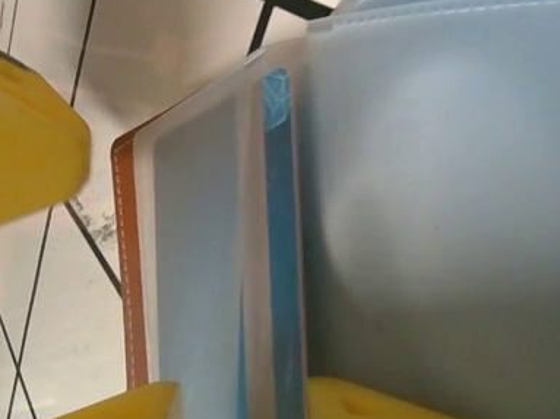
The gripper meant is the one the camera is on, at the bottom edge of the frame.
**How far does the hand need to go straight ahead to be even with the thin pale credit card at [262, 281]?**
1.6cm

